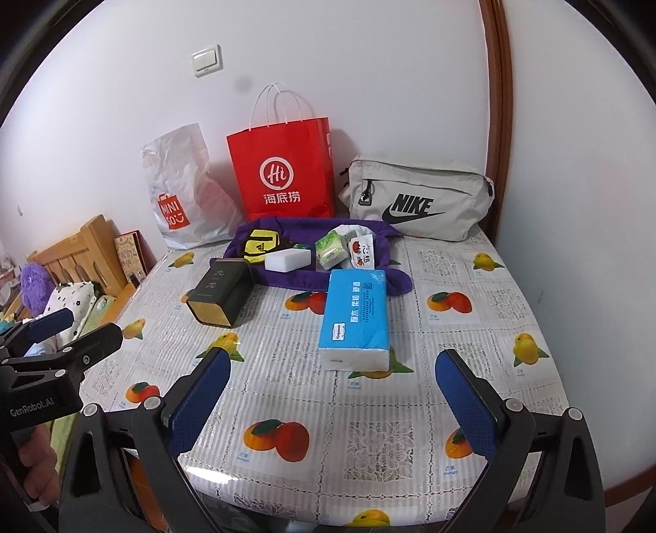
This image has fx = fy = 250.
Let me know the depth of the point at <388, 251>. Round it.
0.49 meters
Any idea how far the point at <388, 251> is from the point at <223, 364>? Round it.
0.43 meters
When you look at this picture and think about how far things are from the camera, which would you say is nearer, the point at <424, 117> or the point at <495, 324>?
The point at <495, 324>
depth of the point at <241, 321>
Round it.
0.42 meters
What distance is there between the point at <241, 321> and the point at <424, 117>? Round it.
0.67 meters
